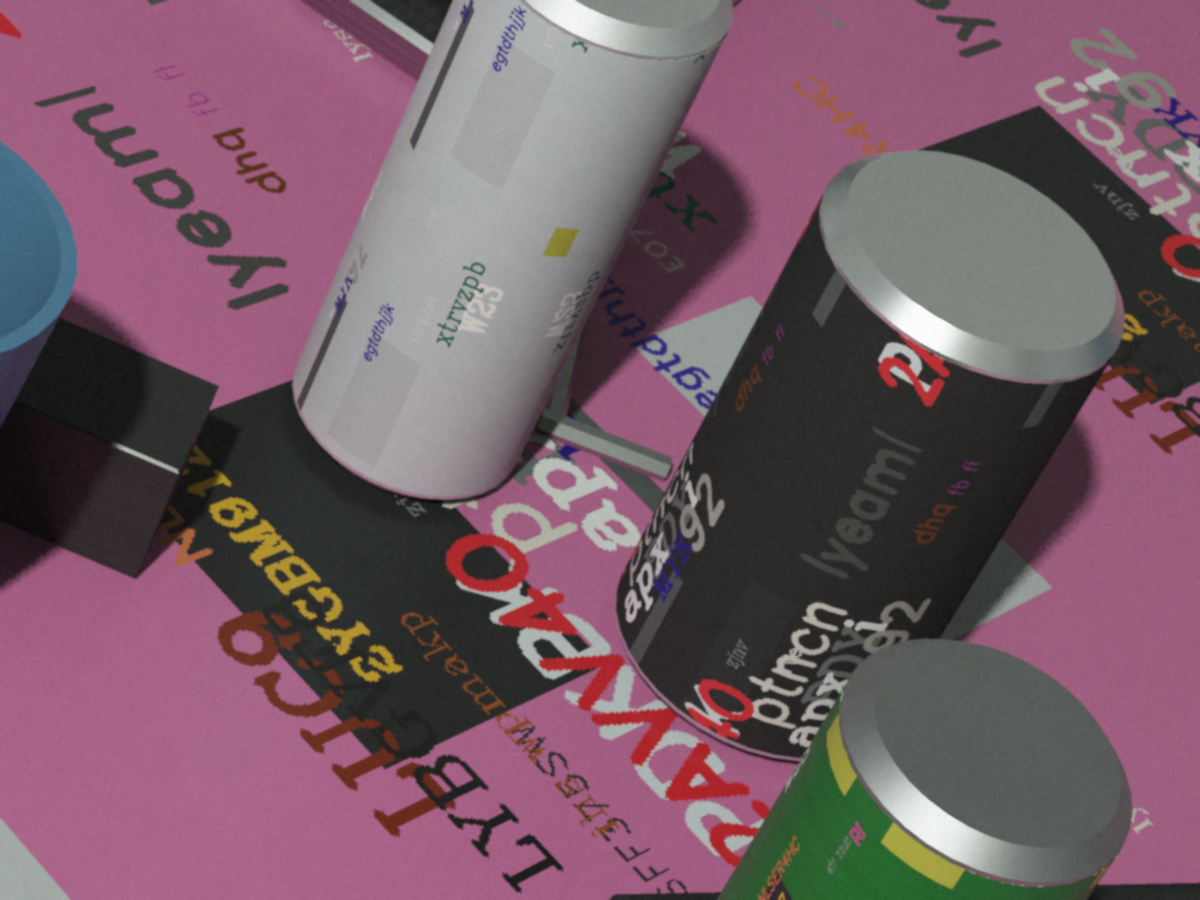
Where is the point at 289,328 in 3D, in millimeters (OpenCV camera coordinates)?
(-70, -27, 855)

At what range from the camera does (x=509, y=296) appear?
787 millimetres

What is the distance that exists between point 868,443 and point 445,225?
0.100 m

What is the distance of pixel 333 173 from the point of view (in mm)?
902

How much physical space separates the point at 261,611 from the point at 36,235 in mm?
125

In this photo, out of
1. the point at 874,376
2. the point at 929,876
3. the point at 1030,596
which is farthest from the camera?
the point at 1030,596

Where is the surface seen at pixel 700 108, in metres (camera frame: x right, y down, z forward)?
(0.026, -0.087, 0.977)

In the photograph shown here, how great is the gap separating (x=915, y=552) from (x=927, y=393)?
0.042 meters

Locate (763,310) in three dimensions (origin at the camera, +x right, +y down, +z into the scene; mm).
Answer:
(33, -28, 775)

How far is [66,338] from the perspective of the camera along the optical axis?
77.7cm

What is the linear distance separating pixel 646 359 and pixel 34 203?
235 millimetres

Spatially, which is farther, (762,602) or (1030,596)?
(1030,596)

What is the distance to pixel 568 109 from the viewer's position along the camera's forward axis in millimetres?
755

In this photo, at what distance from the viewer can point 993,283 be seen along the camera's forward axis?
749mm

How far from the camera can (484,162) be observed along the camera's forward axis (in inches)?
30.22

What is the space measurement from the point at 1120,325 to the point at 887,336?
0.176 ft

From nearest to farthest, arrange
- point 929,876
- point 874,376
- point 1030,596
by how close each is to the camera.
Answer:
point 929,876, point 874,376, point 1030,596

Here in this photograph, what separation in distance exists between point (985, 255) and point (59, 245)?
0.616 ft

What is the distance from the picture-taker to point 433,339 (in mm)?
796

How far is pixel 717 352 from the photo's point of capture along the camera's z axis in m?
0.906

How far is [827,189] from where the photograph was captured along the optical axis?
75.8 centimetres

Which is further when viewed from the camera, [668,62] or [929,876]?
[668,62]
